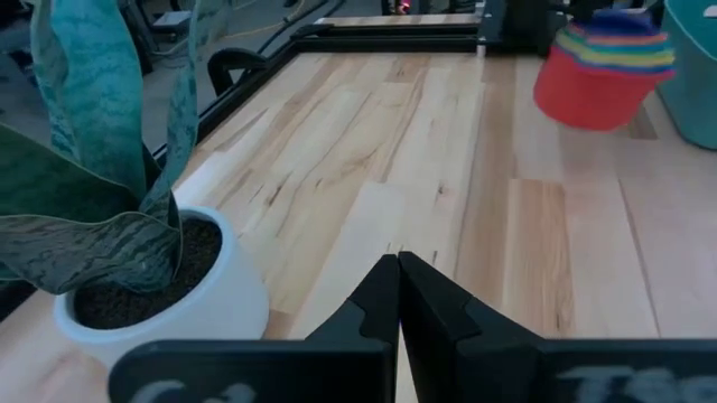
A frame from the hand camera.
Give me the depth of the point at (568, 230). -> 275mm
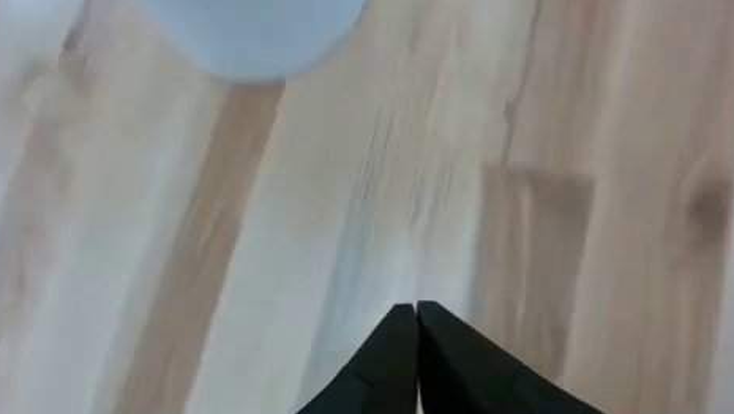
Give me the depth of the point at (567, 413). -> 60mm
